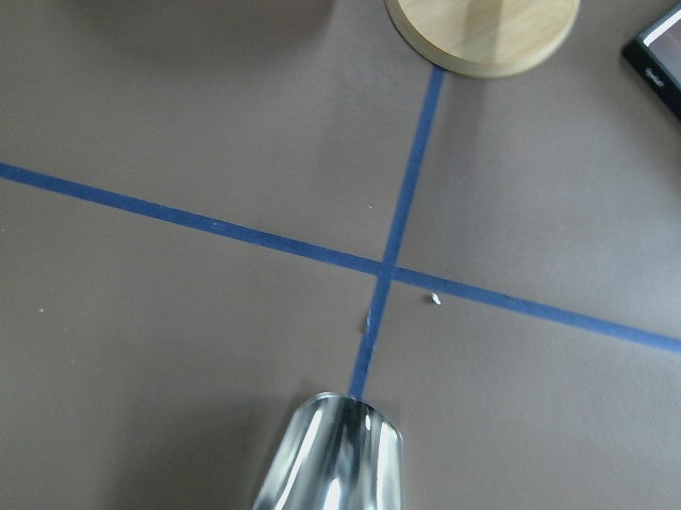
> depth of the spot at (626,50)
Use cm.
37.4 cm.
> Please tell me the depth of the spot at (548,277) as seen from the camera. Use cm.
35.0 cm.
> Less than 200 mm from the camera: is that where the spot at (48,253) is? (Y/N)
N.
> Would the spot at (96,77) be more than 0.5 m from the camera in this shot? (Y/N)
N.
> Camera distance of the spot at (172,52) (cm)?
34.8 cm.
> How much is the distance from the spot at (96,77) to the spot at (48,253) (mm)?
126 mm.
